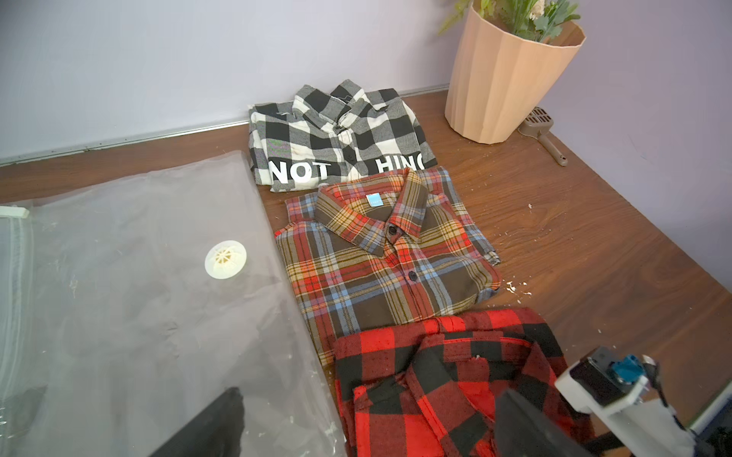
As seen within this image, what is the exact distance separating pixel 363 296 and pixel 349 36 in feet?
1.512

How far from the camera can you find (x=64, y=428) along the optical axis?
246mm

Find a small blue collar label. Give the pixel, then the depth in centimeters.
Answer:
(374, 200), 38.0 centimeters

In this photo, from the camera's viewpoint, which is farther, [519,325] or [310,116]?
[310,116]

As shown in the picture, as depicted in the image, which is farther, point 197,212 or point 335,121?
point 335,121

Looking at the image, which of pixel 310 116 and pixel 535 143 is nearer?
pixel 310 116

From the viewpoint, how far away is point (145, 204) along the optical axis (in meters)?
0.377

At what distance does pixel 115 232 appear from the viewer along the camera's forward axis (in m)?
0.350

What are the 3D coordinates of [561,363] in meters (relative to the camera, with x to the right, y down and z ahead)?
(0.231, 0.131, 0.302)

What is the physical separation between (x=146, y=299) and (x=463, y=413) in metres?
0.377

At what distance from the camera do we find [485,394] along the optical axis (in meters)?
0.295

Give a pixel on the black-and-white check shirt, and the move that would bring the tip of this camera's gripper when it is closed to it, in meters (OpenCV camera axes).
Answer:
(336, 138), offset (-0.052, -0.223, 0.352)

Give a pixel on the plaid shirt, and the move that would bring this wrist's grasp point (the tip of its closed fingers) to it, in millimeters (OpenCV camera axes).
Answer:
[387, 269], offset (29, -19, 244)

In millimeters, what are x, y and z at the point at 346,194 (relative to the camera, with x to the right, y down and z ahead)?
(-29, -68, 379)

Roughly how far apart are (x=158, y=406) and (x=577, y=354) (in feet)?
1.658

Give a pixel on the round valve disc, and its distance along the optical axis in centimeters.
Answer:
(225, 259), 34.9 centimeters

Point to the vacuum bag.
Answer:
(138, 301)

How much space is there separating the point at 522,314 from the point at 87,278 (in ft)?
1.816

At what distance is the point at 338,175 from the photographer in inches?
16.11

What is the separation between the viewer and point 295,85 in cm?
51.2

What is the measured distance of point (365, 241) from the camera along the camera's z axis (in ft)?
1.156

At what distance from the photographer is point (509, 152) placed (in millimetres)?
545
